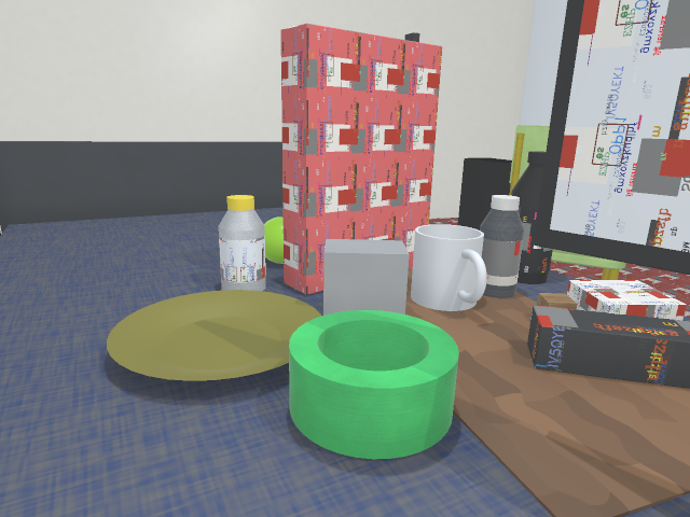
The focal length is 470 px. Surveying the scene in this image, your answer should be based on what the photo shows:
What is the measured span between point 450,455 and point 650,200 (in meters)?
0.18

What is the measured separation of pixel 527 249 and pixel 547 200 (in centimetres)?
32.7

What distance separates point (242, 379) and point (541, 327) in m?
0.24

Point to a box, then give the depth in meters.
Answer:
[354,142], 0.531 meters

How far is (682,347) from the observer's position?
1.179ft

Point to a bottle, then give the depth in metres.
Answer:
(502, 246), 0.529 metres

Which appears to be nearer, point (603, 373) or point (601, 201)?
point (601, 201)

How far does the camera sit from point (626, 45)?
24.2 cm

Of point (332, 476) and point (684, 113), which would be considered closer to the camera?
point (684, 113)

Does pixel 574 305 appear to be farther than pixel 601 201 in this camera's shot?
Yes

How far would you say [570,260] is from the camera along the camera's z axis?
1.51 meters

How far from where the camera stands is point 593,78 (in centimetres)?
25.5

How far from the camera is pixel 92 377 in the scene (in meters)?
0.36

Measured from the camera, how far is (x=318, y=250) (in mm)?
536

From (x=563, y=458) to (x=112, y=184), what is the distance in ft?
2.89

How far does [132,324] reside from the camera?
42.2cm

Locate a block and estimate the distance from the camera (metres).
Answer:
(364, 276), 0.450 metres

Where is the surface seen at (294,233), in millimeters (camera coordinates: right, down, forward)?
(-57, -29, 538)

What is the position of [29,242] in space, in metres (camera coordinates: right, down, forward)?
(-0.487, -0.024, 0.732)

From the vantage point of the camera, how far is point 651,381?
0.37 m

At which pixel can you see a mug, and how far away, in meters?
(447, 267), 0.492 meters
